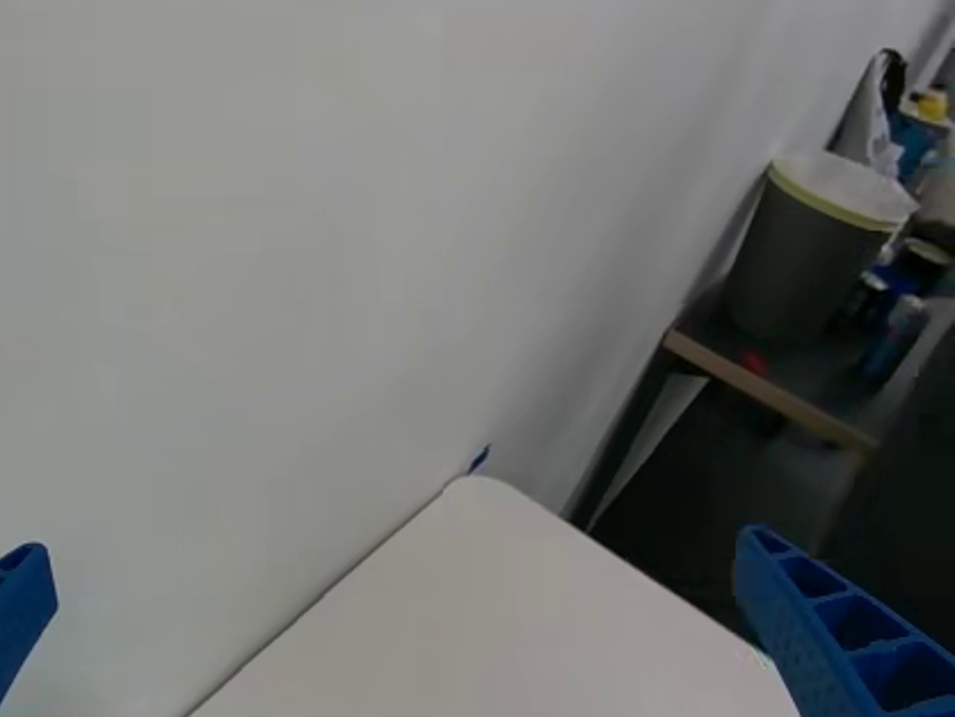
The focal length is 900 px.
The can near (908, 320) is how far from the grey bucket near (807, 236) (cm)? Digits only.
21.0
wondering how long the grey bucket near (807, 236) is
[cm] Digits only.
28.8
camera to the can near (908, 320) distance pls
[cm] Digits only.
131.7
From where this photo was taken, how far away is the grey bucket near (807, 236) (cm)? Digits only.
127.8
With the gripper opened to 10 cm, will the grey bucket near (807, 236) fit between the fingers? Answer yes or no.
no
